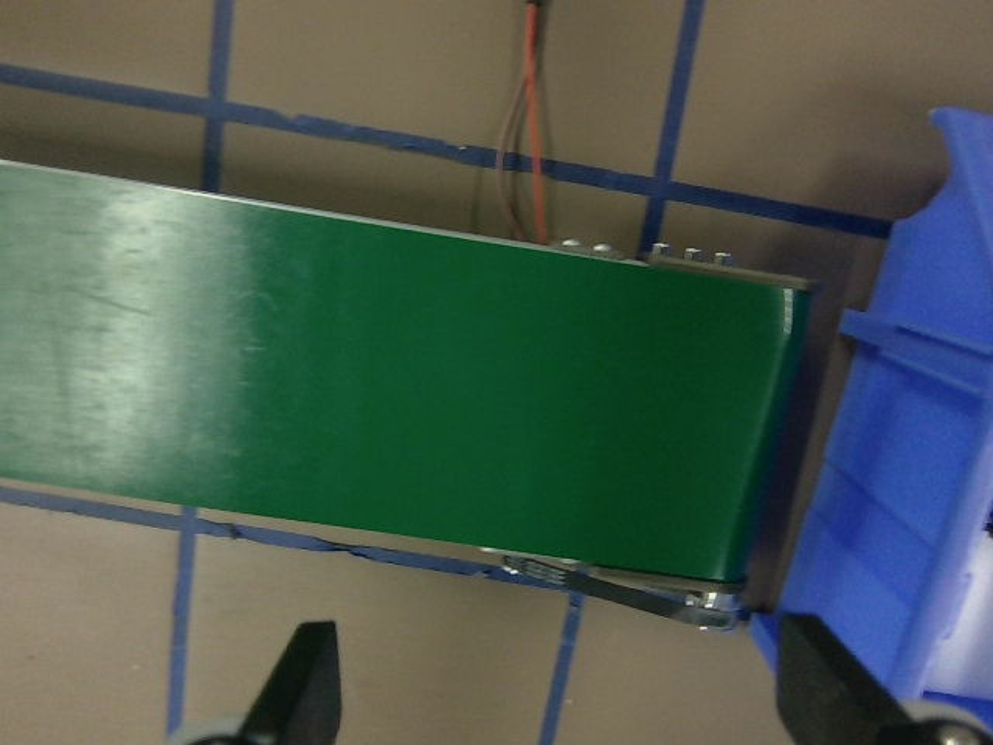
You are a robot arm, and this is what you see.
(1) What's the distance between the gripper's fingertips and the glossy blue plastic bin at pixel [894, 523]? Roughly is fine.
Solution: The fingertips are 25 centimeters from the glossy blue plastic bin.
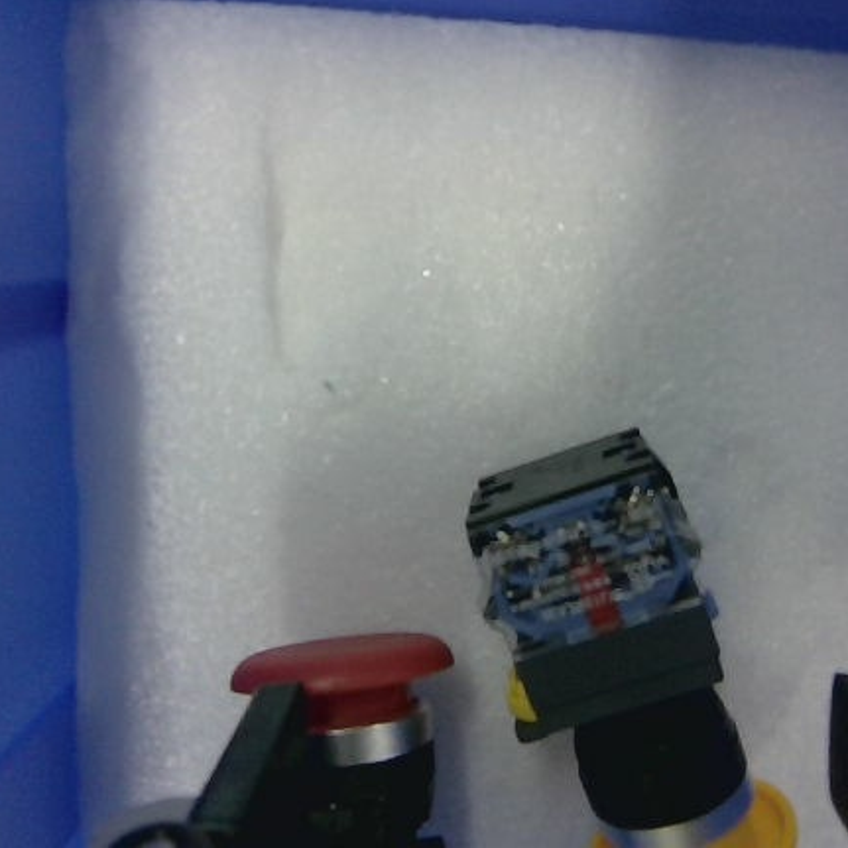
(2) What's the distance between the gripper's fingertips and the red button? Roughly is fine.
Solution: The fingertips are 4 centimeters from the red button.
